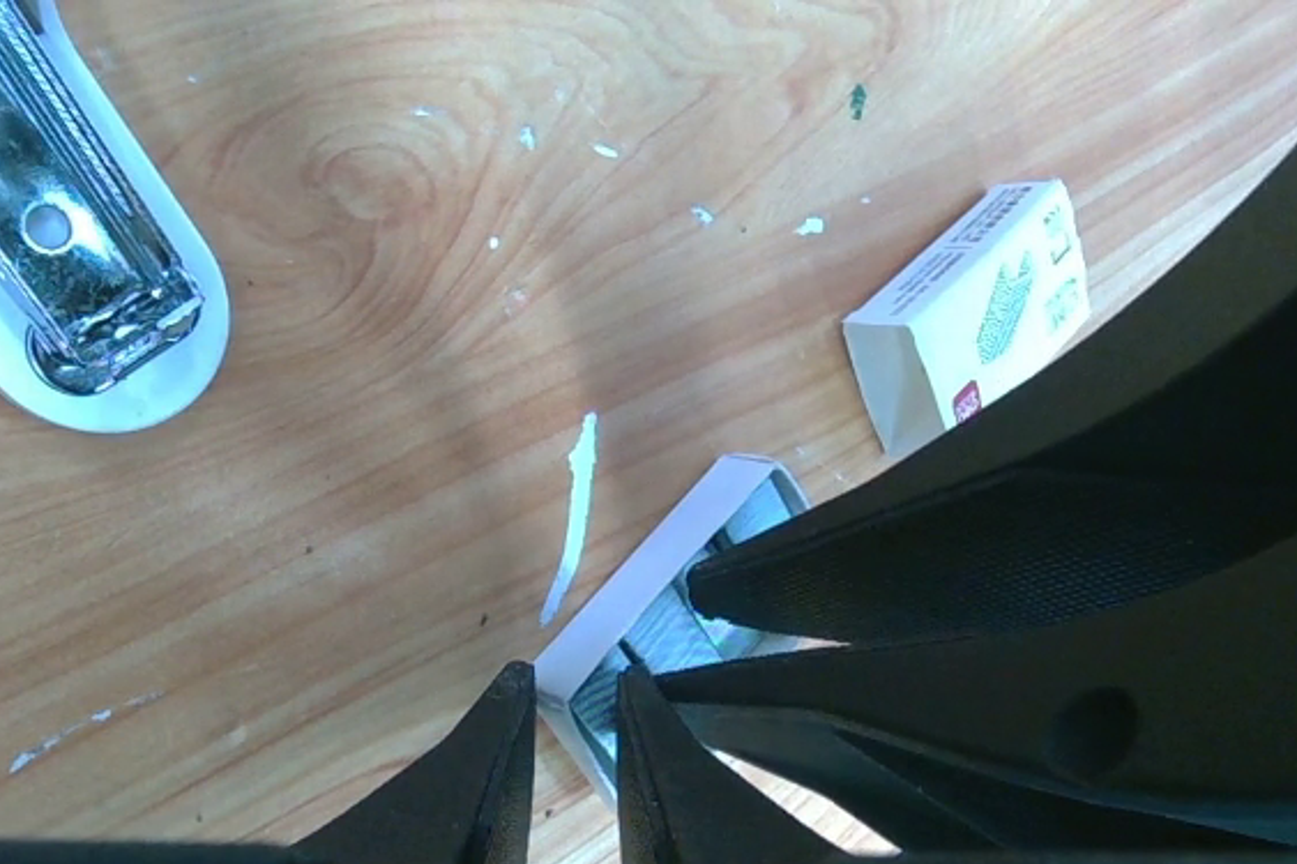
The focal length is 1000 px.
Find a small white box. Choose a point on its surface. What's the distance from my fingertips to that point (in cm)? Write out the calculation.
Where the fingertips would meet: at (570, 687), depth ≈ 14.9 cm
Small white box: at (982, 309), depth ≈ 18.4 cm
Ahead = object depth − fingertip depth = 18.4 − 14.9 = 3.5 cm
Right of the fingertips ≈ 7.7 cm
Down from the fingertips ≈ -6.6 cm
Total distance = √(ahead² + right² + down²) = √(3.5² + 7.7² + (-6.6)²) = 10.7 cm
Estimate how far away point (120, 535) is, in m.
0.120
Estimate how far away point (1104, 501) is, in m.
0.105
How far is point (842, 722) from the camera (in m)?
0.111
